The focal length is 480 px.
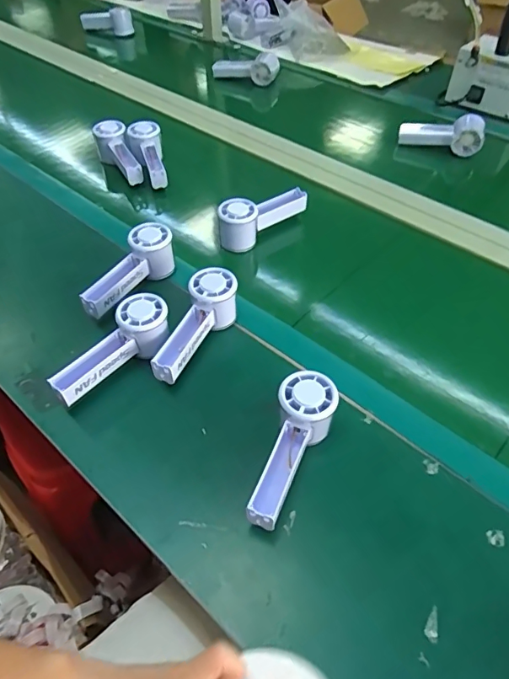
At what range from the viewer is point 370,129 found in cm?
117.2

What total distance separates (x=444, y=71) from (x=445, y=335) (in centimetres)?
92.3

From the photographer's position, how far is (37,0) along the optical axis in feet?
6.454

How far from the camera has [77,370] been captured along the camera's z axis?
524mm

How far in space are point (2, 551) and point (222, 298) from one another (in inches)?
24.81

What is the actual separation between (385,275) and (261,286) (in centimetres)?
18.0

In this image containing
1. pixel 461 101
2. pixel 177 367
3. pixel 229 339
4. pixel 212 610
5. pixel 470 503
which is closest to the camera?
pixel 212 610

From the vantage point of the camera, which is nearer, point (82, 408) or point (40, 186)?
point (82, 408)

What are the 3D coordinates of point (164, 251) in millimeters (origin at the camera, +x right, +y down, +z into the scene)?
(-121, -119, 648)

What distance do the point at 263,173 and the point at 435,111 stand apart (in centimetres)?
43.4

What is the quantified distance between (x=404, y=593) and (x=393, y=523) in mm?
61

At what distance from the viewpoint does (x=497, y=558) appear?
16.76 inches

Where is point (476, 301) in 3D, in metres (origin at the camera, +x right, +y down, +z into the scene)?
(0.291, -0.050, 0.630)

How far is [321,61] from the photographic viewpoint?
4.026 ft

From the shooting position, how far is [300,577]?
423mm

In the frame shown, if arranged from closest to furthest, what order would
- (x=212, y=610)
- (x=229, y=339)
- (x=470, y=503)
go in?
1. (x=212, y=610)
2. (x=470, y=503)
3. (x=229, y=339)

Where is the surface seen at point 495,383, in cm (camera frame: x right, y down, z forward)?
(30.5, 5.6, 60.8)

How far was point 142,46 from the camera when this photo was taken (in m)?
1.792

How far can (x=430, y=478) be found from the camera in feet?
1.570

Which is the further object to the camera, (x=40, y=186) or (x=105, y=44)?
(x=105, y=44)

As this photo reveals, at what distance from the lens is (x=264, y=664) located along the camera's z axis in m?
0.321

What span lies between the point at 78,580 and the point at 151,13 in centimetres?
170.3

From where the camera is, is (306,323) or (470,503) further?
(306,323)
